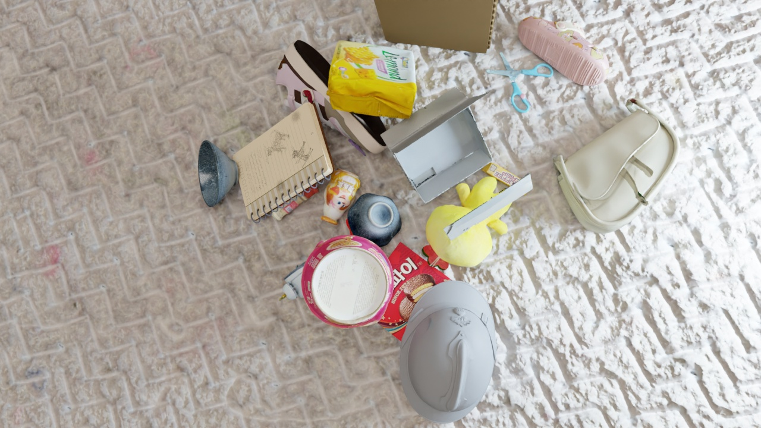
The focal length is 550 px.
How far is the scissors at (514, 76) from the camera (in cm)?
109.2
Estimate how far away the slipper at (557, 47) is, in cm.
105.2
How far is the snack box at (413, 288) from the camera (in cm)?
106.5
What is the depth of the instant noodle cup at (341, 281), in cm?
100.3
